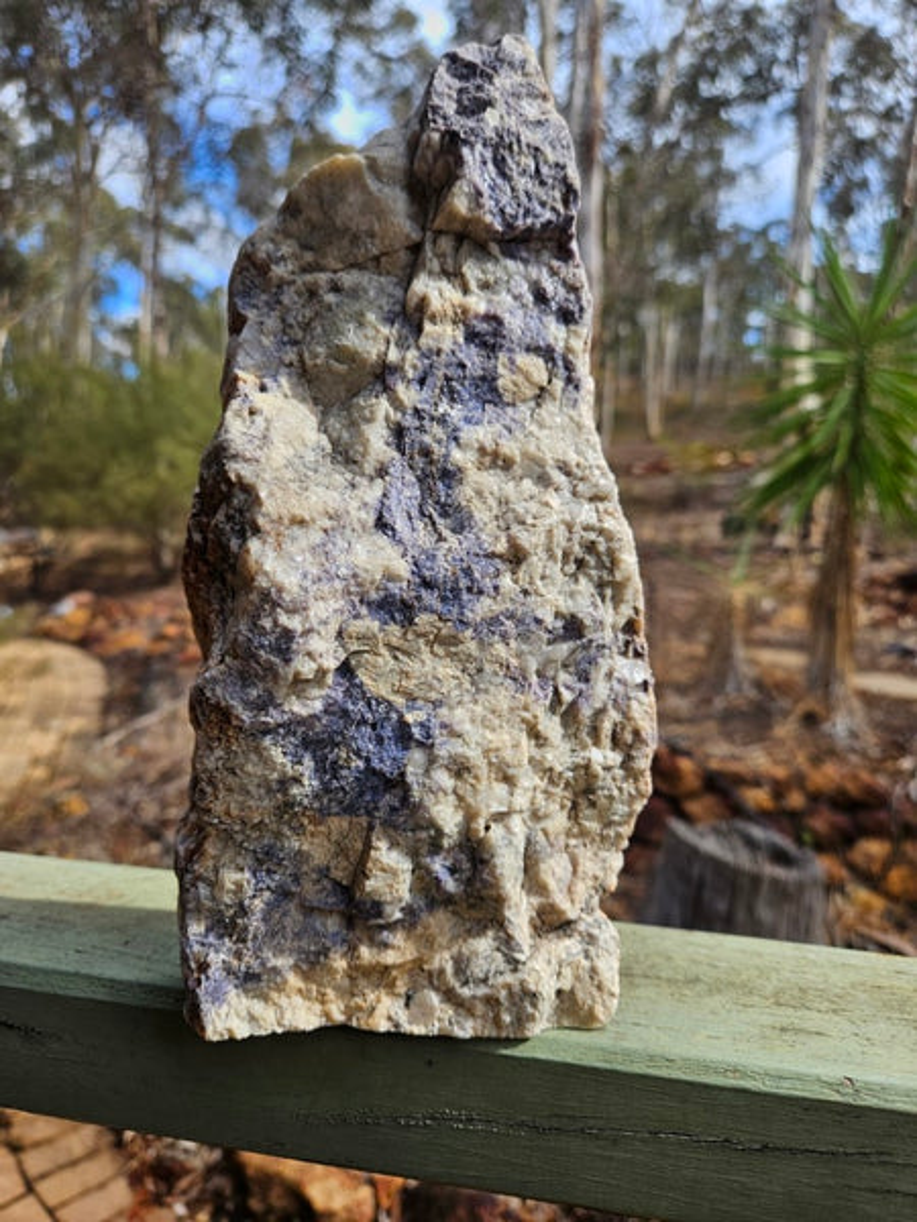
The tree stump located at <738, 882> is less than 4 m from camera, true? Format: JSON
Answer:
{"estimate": true}
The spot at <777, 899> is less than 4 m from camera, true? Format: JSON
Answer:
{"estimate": true}
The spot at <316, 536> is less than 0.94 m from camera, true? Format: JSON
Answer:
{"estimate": false}
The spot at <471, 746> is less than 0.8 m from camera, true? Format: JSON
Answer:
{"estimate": false}
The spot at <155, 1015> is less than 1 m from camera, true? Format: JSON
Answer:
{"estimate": false}
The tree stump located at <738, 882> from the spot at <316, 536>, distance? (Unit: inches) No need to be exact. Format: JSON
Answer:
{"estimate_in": 59}
